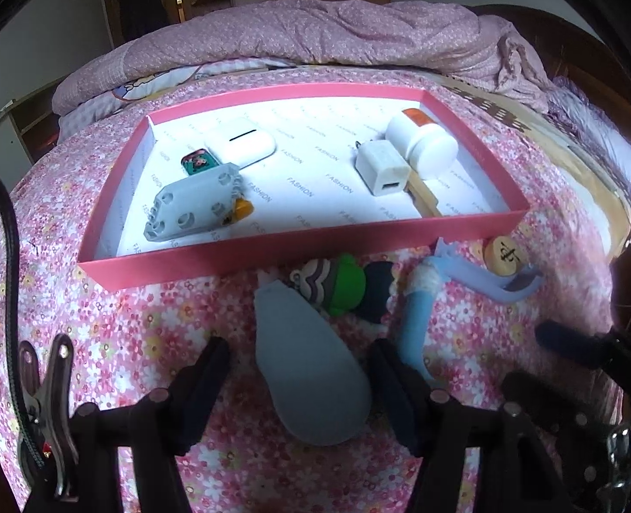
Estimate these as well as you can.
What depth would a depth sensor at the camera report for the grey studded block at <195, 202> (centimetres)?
14.4 cm

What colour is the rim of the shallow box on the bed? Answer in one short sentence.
The rim of the box is pink.

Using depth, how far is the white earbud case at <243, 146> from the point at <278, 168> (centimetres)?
3.0 cm

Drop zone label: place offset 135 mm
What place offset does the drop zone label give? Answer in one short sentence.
The label gives a place offset of 135 mm.

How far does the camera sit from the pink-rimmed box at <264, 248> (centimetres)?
12.0 cm

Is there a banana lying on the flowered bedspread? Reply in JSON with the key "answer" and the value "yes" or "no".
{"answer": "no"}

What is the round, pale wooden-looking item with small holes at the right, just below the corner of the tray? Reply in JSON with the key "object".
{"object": "button"}

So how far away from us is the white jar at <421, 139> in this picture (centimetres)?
15.9 cm

